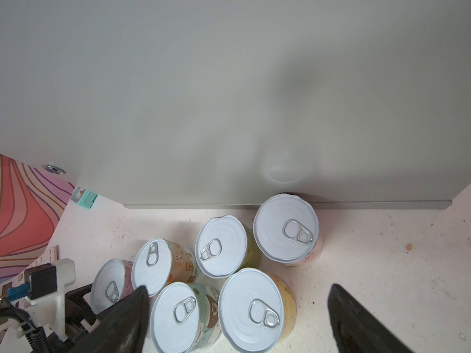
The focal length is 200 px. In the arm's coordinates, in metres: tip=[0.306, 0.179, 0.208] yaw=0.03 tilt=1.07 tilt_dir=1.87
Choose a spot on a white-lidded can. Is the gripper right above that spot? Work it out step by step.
White-lidded can: pixel (286, 223)
Going straight down, the gripper lands at: (303, 303)
Gap right in the picture ≈ 0.004 m
Gap up in the picture ≈ 0.075 m
Picture right, in the arm's axes = (cos(yaw), sin(yaw)) = (cos(0.03), sin(0.03)) = (1.000, 0.030)
Picture up, in the arm's axes = (-sin(yaw), cos(yaw)) = (-0.030, 1.000)
Move = gap right * picture right + gap up * picture up = 0.004 * (1.000, 0.030) + 0.075 * (-0.030, 1.000) = (0.002, 0.075) m
Target = tip + move = (0.306, 0.179) + (0.002, 0.075) = (0.308, 0.254) m
Distance to move = sqrt(0.002^2 + 0.075^2) = 0.075 m
Lined up (within 0.02 m)? 0.075 >= 0.02, so no
